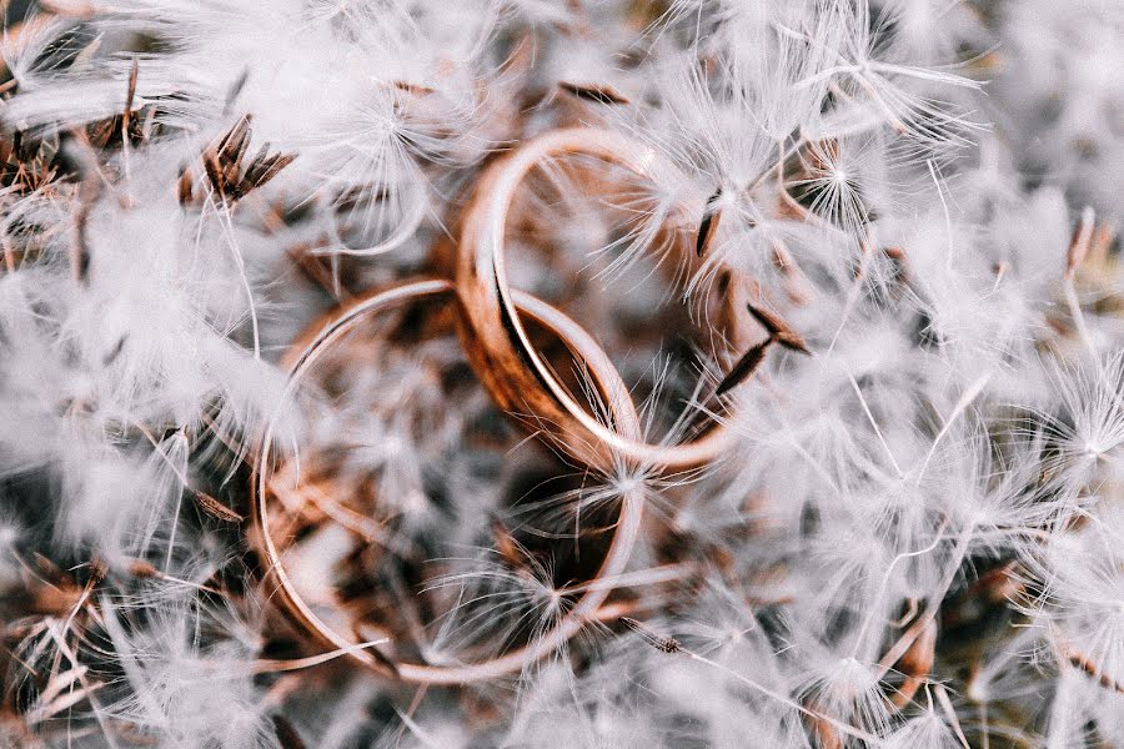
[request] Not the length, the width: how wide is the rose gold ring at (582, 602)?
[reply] 21 millimetres
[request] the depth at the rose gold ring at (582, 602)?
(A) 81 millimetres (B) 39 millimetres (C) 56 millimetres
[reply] C
